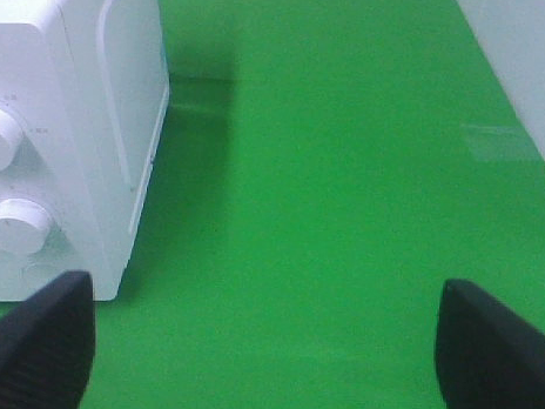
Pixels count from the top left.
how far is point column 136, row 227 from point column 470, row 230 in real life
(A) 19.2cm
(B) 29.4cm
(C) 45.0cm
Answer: (B)
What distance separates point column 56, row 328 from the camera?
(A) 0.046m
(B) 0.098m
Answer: (B)
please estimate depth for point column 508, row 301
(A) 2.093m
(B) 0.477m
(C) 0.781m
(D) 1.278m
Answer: (B)
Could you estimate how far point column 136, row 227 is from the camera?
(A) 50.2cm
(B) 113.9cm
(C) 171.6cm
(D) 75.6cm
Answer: (A)
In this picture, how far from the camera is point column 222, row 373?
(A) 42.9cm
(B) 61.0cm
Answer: (A)
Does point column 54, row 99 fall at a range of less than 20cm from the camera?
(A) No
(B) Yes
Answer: (A)
